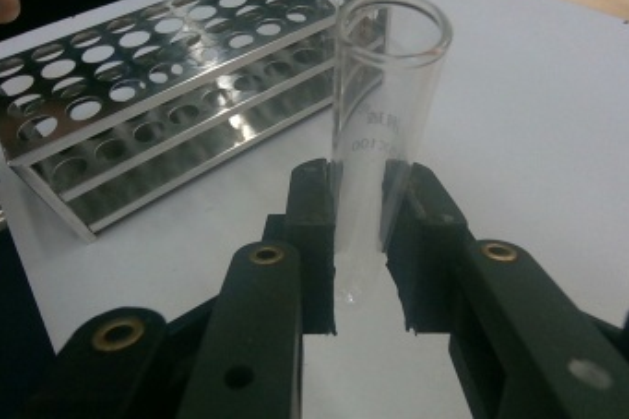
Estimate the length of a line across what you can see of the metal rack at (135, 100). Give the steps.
Actual size ≈ 11.6 cm
Edges: (167, 0), (226, 160)
Apparent size = √((226 − 167)² + (160 − 0)²) = 171 px
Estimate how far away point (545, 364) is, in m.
0.050
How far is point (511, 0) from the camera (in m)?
0.393
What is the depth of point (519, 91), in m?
0.305
